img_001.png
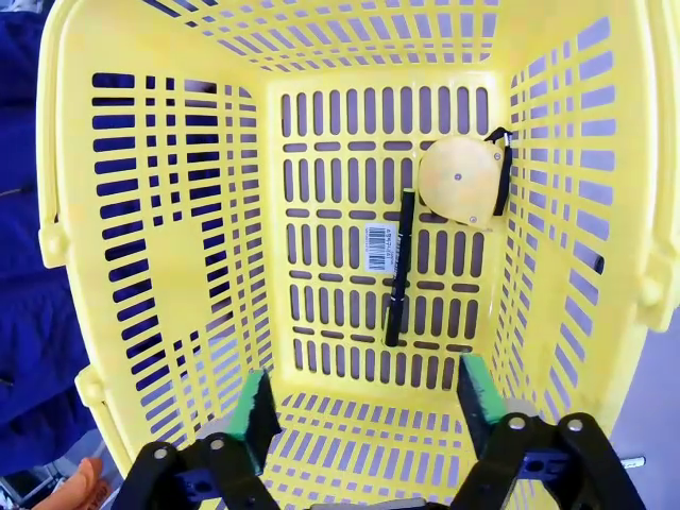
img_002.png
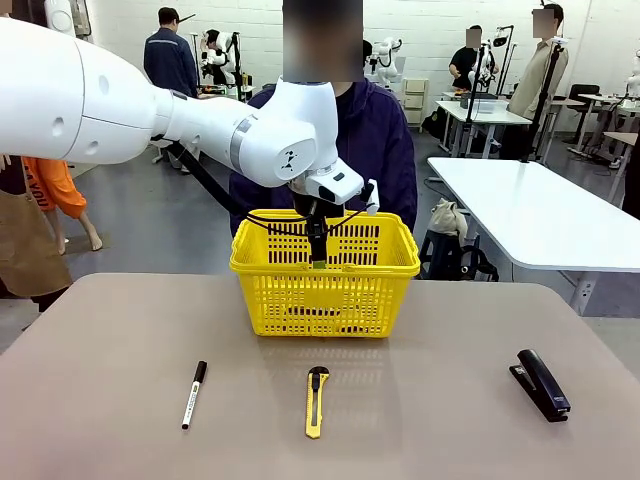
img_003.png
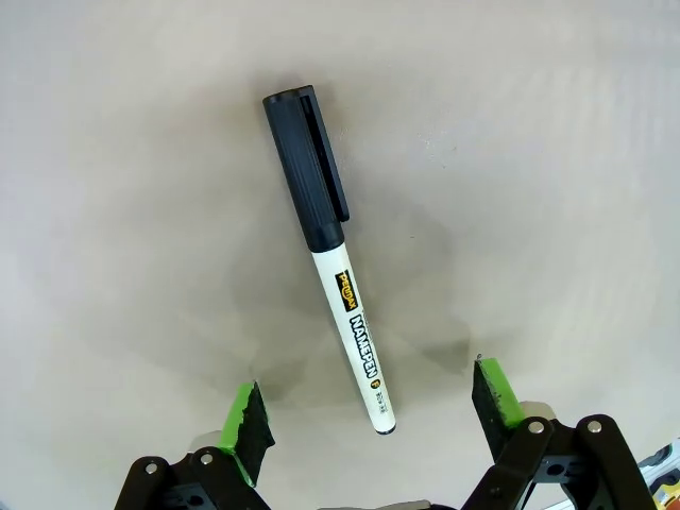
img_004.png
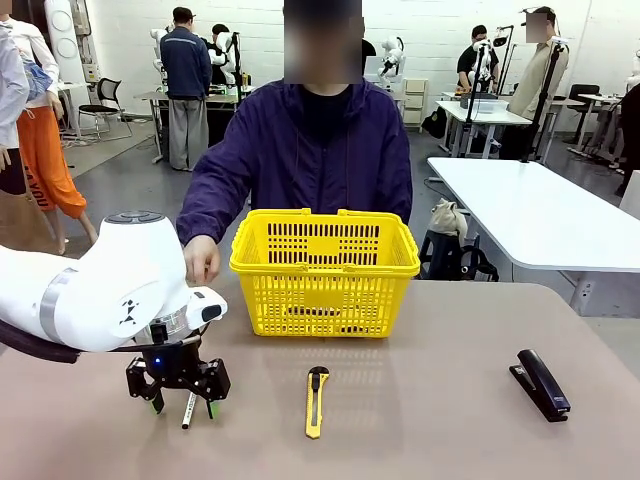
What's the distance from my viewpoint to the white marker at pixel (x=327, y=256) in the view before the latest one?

It's 123mm away.

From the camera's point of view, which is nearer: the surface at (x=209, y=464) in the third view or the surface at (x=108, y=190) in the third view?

The surface at (x=209, y=464) in the third view, by the look of it.

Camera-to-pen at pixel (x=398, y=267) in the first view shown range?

About 291mm from the camera.

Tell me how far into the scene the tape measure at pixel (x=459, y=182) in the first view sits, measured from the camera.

247mm or so.

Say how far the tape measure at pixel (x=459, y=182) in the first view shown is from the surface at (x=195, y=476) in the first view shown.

228mm

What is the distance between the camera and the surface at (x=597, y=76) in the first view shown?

Maybe 108mm.

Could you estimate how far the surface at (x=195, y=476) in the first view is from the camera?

The surface at (x=195, y=476) in the first view sits about 89mm away.

